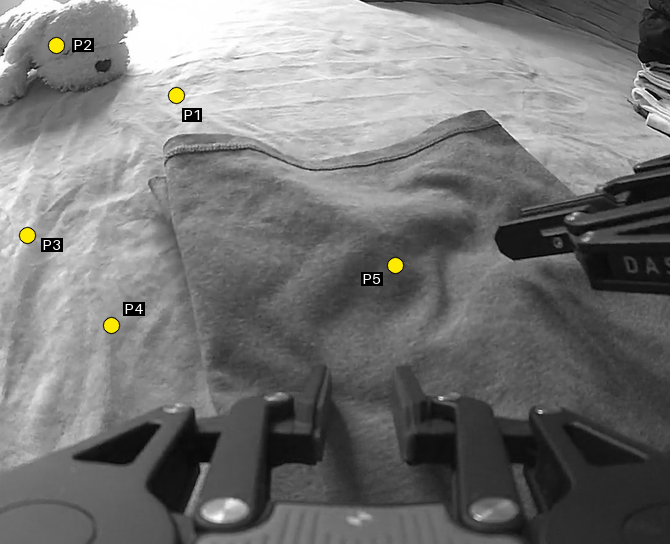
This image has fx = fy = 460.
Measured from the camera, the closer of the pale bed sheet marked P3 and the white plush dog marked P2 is the pale bed sheet.
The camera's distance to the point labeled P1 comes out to 43.1 cm.
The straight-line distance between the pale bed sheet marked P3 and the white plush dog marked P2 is 31.9 cm.
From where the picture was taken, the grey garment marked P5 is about 21.5 cm away.
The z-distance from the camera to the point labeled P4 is 20.2 cm.
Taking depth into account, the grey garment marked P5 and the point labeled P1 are 34.0 cm apart.
